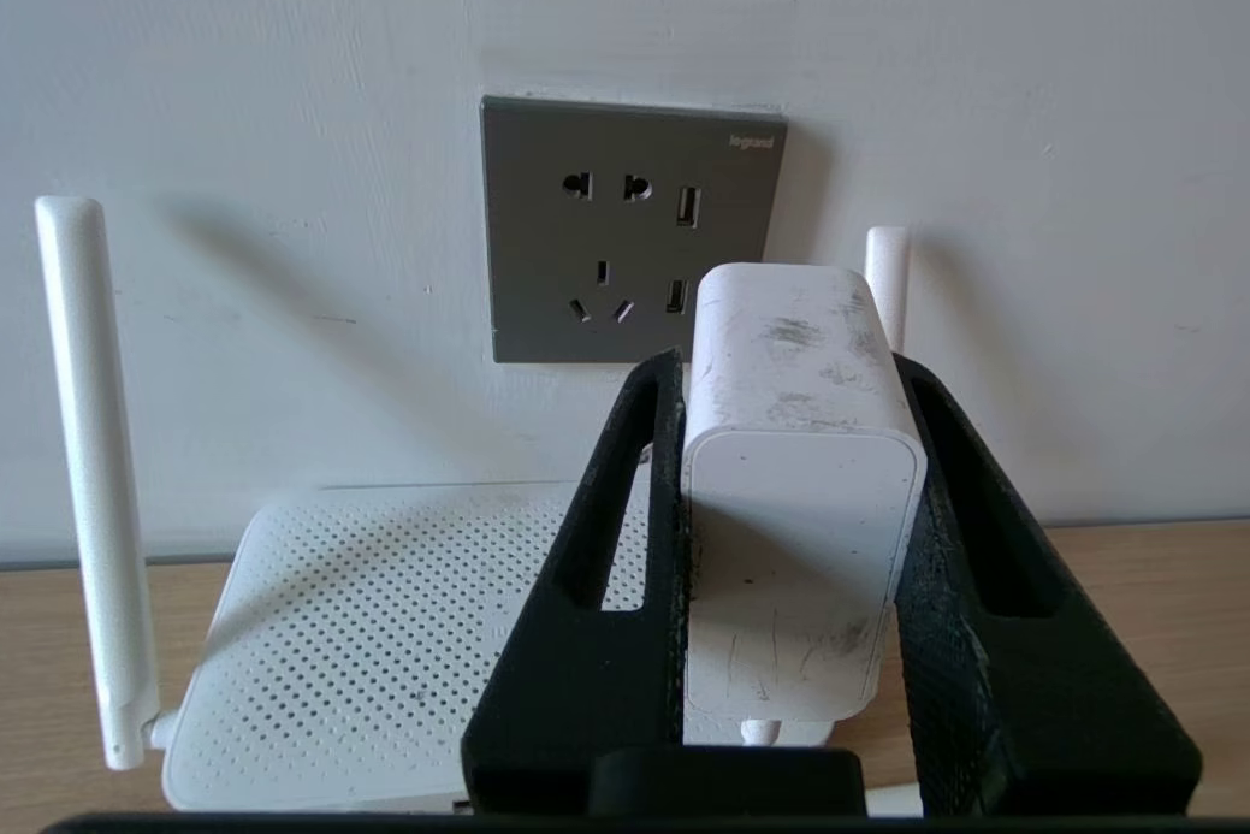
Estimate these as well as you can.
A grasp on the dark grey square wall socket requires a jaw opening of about 8.9 cm.
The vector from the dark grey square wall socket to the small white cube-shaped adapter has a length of 18.0 cm.
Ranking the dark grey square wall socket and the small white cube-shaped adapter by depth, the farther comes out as the dark grey square wall socket.
